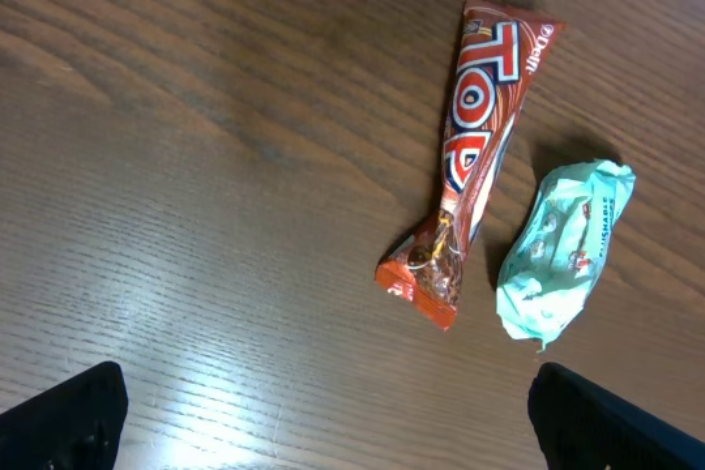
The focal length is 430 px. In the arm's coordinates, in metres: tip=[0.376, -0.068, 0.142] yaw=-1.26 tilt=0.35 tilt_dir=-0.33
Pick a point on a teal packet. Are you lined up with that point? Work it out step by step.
Teal packet: pixel (551, 269)
Going straight down, the gripper lands at: (267, 248)
Offset right in the picture ≈ 0.159 m
Offset up in the picture ≈ -0.010 m
Picture right, in the arm's axes = (cos(yaw), sin(yaw)) = (cos(-1.26), sin(-1.26)) = (0.306, -0.952)
Picture up, in the arm's axes = (-sin(yaw), cos(yaw)) = (0.952, 0.306)
Move = offset right × picture right + offset up × picture up = 0.159 × (0.306, -0.952) + (-0.010) × (0.952, 0.306) = (0.039, -0.154) m
Target = tip + move = (0.376, -0.068) + (0.039, -0.154) = (0.415, -0.222) m
Length of the move = √(0.039² + (-0.154)²) = 0.159 m
Lined up (within 0.02 m)? 0.159 ≥ 0.02, so no
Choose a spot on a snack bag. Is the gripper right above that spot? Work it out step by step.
Snack bag: pixel (508, 34)
Going straight down, the gripper lands at: (267, 248)
Offset right in the picture ≈ 0.121 m
Offset up in the picture ≈ 0.115 m
Picture right, in the arm's axes = (cos(yaw), sin(yaw)) = (cos(-1.26), sin(-1.26)) = (0.306, -0.952)
Picture up, in the arm's axes = (-sin(yaw), cos(yaw)) = (0.952, 0.306)
Move = offset right × picture right + offset up × picture up = 0.121 × (0.306, -0.952) + 0.115 × (0.952, 0.306) = (0.147, -0.080) m
Target = tip + move = (0.376, -0.068) + (0.147, -0.080) = (0.523, -0.148) m
Length of the move = √(0.147² + (-0.080)²) = 0.167 m
Lined up (within 0.02 m)? 0.167 ≥ 0.02, so no
